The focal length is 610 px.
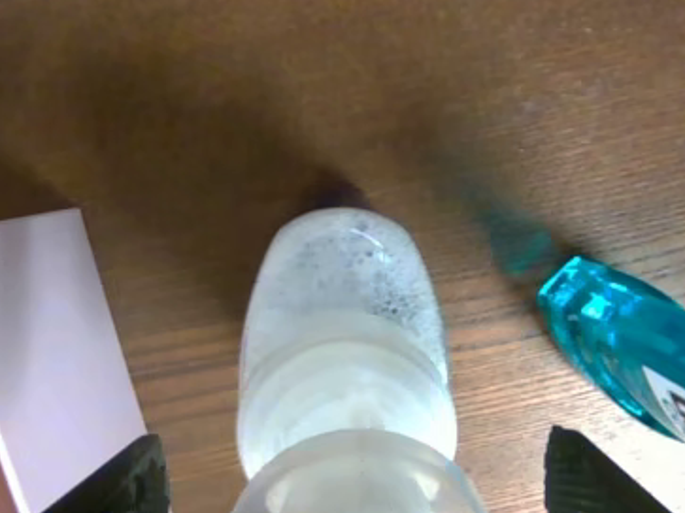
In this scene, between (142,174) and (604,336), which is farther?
(142,174)

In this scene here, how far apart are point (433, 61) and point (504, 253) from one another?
0.254 ft

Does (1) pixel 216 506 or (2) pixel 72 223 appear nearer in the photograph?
(2) pixel 72 223

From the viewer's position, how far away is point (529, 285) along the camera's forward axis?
0.239 metres

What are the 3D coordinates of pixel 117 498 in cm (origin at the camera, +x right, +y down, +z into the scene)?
(-2.8, 3.1, 7.7)

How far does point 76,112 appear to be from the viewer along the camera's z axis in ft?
0.725

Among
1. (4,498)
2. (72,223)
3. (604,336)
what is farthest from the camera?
(4,498)

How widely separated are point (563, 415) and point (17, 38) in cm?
25.3

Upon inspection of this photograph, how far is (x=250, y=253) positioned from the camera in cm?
23.2

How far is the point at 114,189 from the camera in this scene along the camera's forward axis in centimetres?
22.6

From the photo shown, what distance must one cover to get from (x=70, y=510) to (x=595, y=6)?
23.1 cm

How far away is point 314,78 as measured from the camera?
223 millimetres

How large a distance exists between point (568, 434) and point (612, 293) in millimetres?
120

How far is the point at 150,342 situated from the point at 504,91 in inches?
6.47

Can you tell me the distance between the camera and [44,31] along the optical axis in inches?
8.51

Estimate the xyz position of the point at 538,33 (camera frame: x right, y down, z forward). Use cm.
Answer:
(7.2, -8.2, 22.4)

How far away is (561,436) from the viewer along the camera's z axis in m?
0.092

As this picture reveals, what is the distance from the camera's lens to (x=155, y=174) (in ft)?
0.740

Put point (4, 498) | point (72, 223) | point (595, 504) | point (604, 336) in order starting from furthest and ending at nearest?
point (4, 498) → point (72, 223) → point (604, 336) → point (595, 504)

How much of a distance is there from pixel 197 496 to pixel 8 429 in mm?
115

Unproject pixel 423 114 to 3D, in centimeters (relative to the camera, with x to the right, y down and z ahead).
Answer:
(3.0, -5.3, 22.6)

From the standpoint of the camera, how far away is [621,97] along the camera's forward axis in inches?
8.99

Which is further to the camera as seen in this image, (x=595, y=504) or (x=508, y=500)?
(x=508, y=500)
